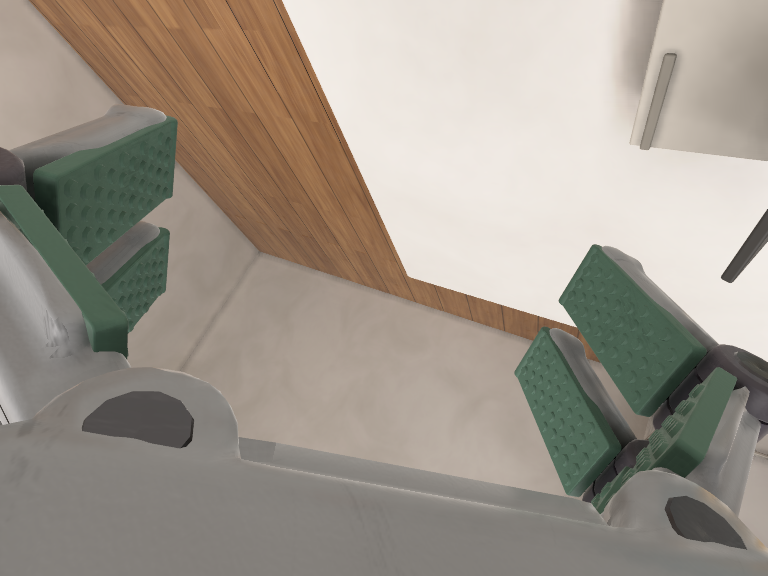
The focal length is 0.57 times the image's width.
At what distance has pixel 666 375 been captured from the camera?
0.092 meters

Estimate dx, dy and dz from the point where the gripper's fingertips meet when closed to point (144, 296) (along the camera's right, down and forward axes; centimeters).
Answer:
(-5.9, 0.8, -1.3)

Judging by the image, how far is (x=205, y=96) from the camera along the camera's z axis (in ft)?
7.716

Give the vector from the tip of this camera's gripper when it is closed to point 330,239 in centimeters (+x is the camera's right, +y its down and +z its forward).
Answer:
(-38.4, -34.5, 311.9)

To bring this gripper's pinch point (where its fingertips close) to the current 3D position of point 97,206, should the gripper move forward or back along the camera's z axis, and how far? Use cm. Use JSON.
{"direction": "back", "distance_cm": 4.7}

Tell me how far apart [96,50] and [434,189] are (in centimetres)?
267.8

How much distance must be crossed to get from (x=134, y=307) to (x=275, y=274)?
4.105 m

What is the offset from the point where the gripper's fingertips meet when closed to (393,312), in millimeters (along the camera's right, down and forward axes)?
(78, 201, 3442)

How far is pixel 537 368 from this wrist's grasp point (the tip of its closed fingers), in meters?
0.059

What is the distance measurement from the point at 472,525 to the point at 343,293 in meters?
3.774

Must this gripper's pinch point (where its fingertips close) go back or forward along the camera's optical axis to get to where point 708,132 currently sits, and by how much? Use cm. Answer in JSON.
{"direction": "forward", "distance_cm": 22.2}

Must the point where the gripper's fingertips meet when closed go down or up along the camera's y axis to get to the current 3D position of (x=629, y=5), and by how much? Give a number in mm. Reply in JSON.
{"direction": "up", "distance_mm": 218}

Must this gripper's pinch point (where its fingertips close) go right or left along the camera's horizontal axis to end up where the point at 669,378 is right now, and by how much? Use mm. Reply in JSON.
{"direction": "right", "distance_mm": 61}

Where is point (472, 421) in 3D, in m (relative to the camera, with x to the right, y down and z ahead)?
(0.591, 0.892, 2.998)

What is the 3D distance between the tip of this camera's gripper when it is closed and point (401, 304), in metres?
3.463

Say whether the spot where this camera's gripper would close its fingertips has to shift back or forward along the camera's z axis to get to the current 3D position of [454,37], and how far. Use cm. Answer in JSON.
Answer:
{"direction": "forward", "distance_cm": 32.1}

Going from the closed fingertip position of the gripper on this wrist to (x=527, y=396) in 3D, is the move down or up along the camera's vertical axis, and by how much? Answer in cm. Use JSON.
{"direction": "down", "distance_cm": 4.0}

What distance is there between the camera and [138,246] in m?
0.110

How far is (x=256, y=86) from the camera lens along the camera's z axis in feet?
6.808

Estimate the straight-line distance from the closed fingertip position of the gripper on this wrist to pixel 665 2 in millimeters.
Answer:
303
